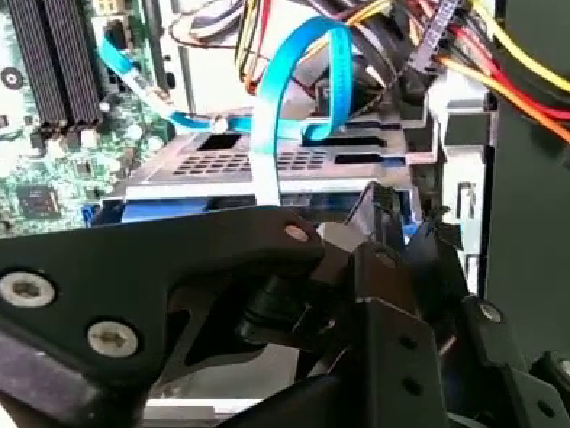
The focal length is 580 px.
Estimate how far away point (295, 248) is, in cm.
11.0
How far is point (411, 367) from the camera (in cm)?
8.9
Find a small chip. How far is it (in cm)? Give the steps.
Pixel: (36, 199)
Edge pixels: (19, 201), (57, 201)
Span in pixels = 57 − 19 = 38 px
Physical span ≈ 2.4 cm
Distance from the camera = focal length × physical span / span in pixels = 580 × 2.4 / 38 = 36.6 cm
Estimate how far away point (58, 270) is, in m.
0.076
